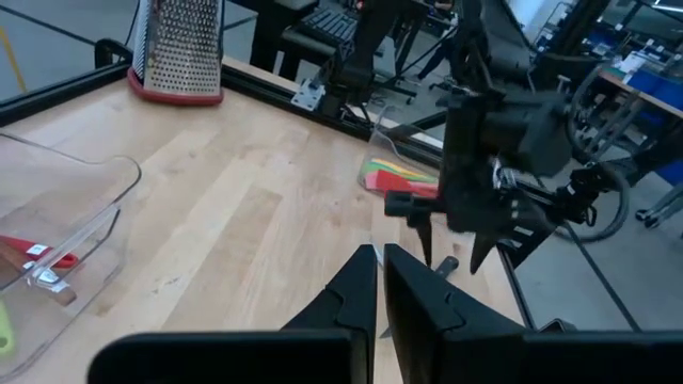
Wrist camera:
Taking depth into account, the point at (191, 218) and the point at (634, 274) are 10 ft apart.
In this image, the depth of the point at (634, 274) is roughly 8 ft.
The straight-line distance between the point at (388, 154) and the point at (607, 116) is 16 ft.
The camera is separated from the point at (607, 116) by 14 ft.
